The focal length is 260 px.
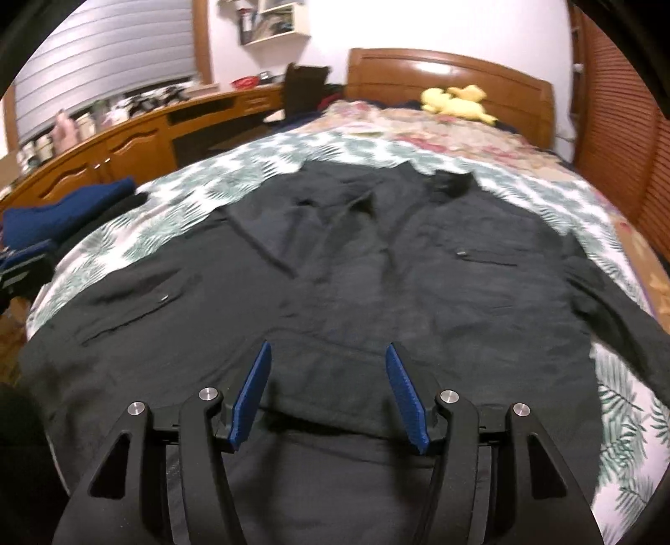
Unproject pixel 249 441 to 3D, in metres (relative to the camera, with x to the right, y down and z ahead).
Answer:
(-0.047, 0.098, 0.126)

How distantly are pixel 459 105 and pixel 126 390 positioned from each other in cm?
169.4

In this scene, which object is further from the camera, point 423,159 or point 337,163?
point 423,159

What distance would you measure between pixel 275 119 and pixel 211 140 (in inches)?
16.64

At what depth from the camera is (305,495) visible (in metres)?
0.100

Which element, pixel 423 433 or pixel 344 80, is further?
pixel 344 80

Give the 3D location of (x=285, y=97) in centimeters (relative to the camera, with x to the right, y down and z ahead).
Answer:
(-21.3, -90.1, 103.7)

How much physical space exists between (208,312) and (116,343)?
100 millimetres

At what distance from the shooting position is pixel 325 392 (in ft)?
0.443

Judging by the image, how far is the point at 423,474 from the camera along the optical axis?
4.06 inches

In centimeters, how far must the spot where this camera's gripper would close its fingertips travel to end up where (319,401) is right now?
3.3

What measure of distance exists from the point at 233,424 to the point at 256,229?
0.919ft

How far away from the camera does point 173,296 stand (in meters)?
0.229

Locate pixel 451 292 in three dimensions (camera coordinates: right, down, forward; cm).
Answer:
(11.7, 1.3, 22.4)

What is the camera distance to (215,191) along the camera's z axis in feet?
1.461

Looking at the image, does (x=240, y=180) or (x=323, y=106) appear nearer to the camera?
(x=240, y=180)

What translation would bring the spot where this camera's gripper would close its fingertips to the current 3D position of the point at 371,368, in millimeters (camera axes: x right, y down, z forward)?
(25, 18, 17)

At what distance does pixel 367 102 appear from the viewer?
4.374 feet

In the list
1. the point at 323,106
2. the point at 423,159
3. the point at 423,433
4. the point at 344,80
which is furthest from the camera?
the point at 344,80

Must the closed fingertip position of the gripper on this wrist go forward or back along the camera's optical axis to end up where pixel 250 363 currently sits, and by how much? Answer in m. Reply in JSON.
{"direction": "back", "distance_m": 0.037}

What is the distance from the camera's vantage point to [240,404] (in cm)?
7.0

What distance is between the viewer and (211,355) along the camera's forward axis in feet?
0.578

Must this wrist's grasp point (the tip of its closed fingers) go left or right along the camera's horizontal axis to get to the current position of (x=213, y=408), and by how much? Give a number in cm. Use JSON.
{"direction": "left", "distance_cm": 3.7}

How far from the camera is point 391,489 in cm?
10.1

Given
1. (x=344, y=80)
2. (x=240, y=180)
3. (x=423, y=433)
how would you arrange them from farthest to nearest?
(x=344, y=80)
(x=240, y=180)
(x=423, y=433)

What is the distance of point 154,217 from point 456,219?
516 millimetres

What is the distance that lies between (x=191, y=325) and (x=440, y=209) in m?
0.354
